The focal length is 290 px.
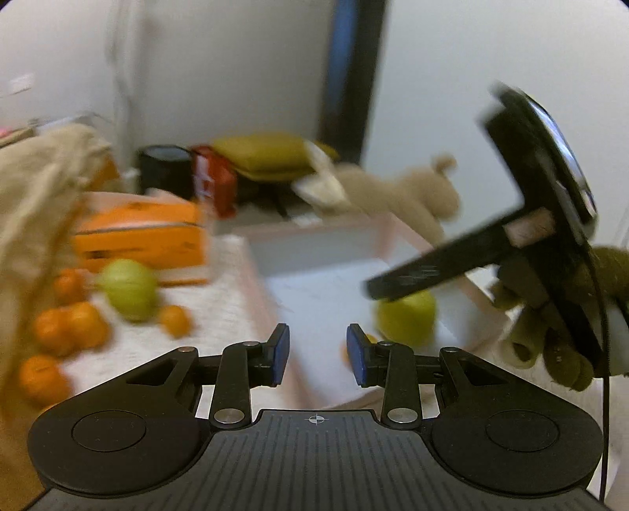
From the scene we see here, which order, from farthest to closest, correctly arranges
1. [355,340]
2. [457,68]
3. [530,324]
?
[457,68], [530,324], [355,340]

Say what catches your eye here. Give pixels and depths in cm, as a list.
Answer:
- green fruit [409, 318]: 22.9 cm
- white box [315, 240]: 32.6 cm

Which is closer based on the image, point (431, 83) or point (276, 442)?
point (276, 442)

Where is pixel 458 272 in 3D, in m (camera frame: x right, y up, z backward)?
(0.078, -0.007, -0.148)

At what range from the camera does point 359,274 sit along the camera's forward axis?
35.7 cm

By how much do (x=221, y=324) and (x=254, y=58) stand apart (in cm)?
171.8

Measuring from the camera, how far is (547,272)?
4.53 inches

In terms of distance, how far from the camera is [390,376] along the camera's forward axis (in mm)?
80

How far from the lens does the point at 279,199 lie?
1.664 m

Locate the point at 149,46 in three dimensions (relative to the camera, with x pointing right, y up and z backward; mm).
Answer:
(-890, 1138, -1072)

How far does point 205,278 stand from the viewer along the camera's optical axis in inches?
11.95

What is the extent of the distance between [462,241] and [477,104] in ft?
2.042

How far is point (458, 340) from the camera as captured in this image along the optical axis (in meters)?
0.278

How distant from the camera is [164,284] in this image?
0.295 metres

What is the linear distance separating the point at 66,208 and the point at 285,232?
35.8 cm

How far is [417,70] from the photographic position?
0.674m

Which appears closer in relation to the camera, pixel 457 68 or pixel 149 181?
pixel 457 68

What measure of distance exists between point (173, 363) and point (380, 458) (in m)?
0.069
